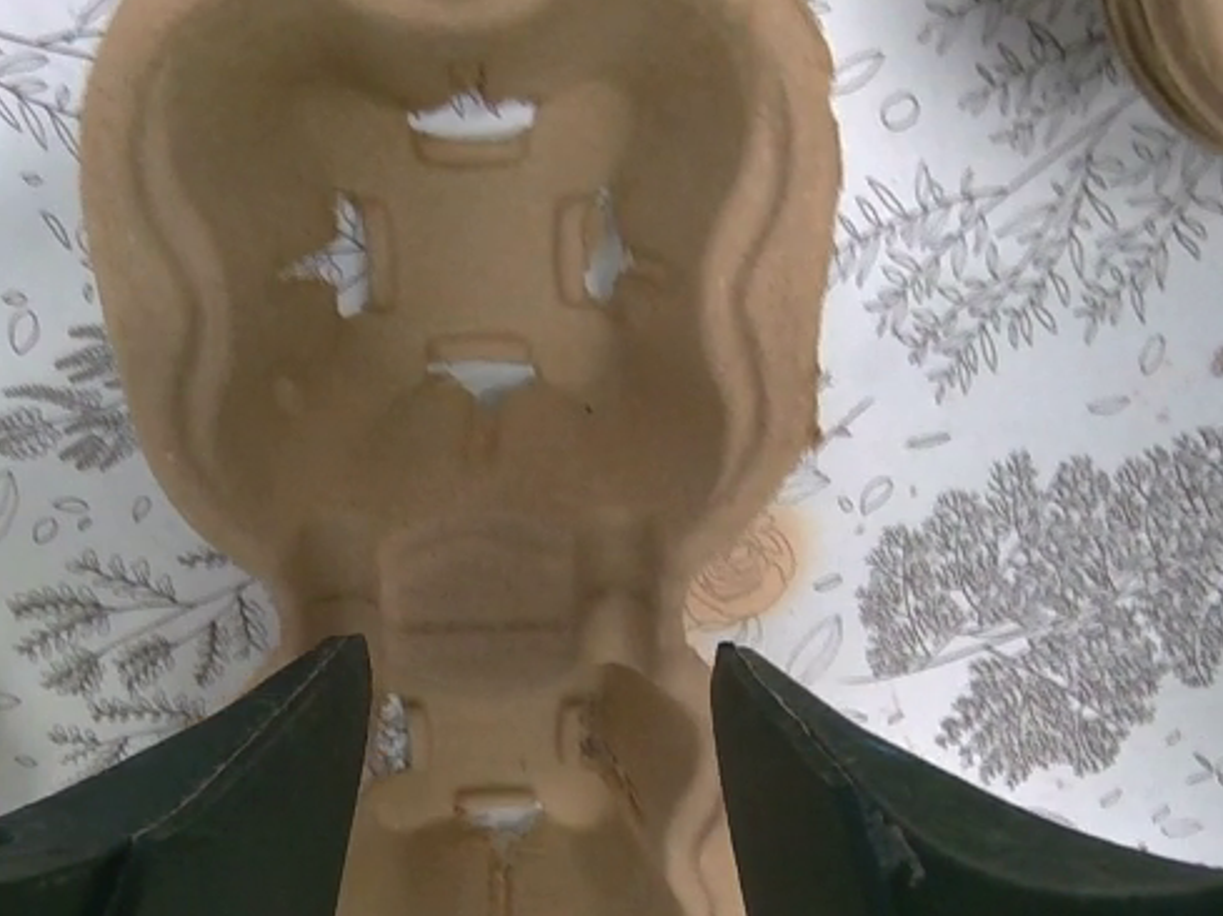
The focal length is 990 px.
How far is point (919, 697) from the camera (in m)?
0.229
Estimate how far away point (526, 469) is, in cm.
16.8
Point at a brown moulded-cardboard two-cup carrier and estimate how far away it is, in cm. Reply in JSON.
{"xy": [471, 359], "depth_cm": 18.9}
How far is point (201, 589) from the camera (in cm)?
21.2
